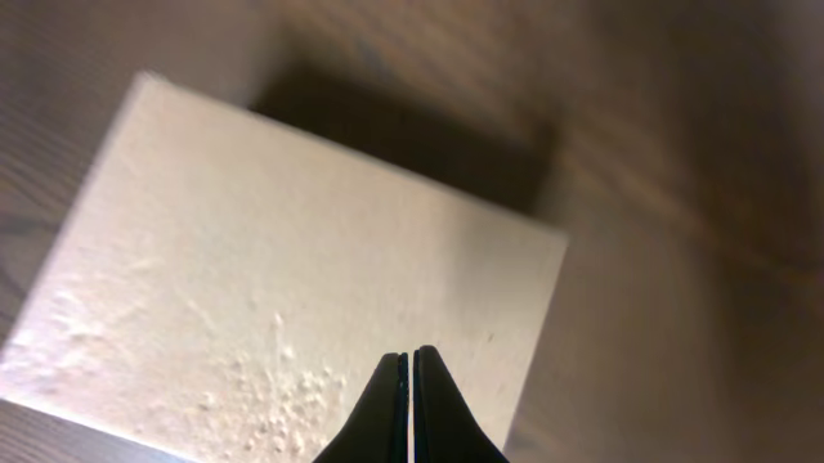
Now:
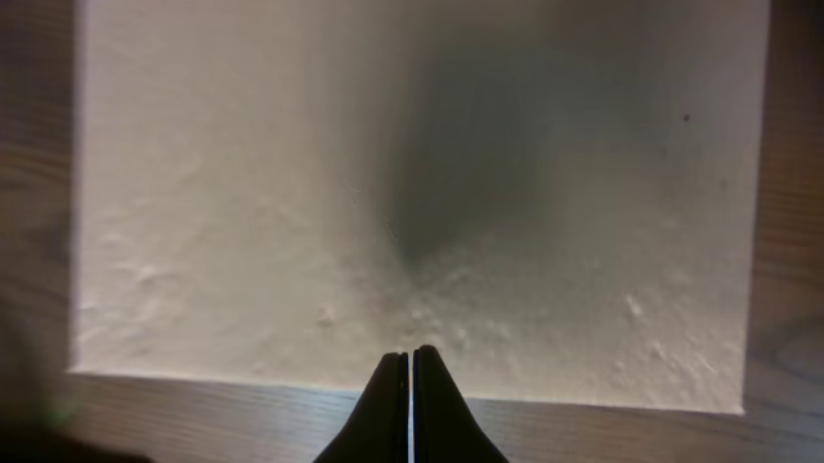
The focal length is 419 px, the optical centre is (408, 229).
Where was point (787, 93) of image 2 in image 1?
[612, 309]
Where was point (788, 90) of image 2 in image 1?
[613, 308]
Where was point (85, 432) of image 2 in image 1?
out of view
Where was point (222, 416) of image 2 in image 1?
[81, 444]
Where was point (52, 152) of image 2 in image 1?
[24, 165]
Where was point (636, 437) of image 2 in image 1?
out of view
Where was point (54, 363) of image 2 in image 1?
out of view
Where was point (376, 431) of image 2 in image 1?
on the gripper
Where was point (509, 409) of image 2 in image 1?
out of view
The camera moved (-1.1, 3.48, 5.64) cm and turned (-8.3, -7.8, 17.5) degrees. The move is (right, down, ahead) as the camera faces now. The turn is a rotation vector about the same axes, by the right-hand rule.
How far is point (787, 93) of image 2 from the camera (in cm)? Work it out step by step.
Match in image 1: (612, 309)
Lens distortion: small
With the camera's turn undone = (612, 309) rotated by (8.3, 7.8, -17.5) degrees = (692, 174)
Parallax in x = 692 - 787 = -95 px
Pixels from centre = 692 - 408 = 284 px
Depth = (focal length × move right - pixels from centre × move ahead) / parallax = (419 × (-1.1) - 284 × 5.64) / (-95) = (-460.9 - 1601.76) / (-95) = -2062.66 / (-95) = 21.7 cm
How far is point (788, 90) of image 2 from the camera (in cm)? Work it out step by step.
Match in image 1: (613, 308)
Lens distortion: small
With the camera's turn undone = (613, 308) rotated by (8.3, 7.8, -17.5) degrees = (693, 172)
Parallax in x = 693 - 788 = -95 px
Pixels from centre = 693 - 408 = 285 px
Depth = (focal length × move right - pixels from centre × move ahead) / parallax = (419 × (-1.1) - 285 × 5.64) / (-95) = (-460.9 - 1607.4) / (-95) = -2068.3 / (-95) = 21.8 cm
